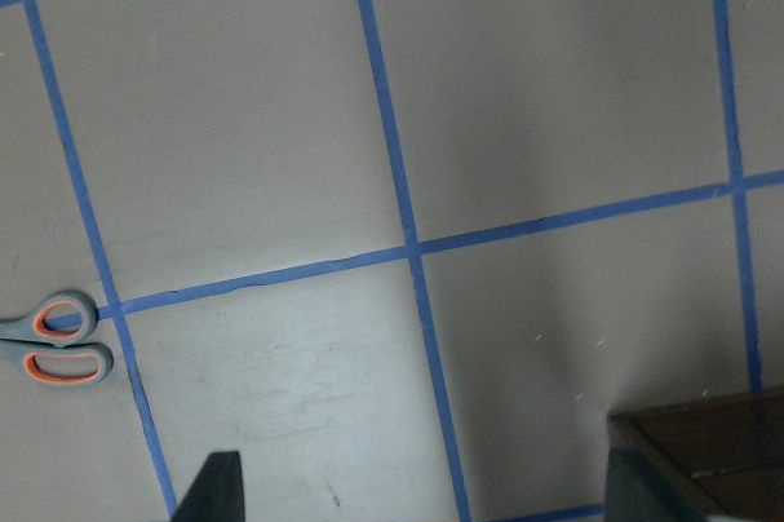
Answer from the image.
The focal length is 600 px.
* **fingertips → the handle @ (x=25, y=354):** 42.8 centimetres
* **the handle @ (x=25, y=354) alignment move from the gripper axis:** left: 29.8 centimetres / down: 6.2 centimetres
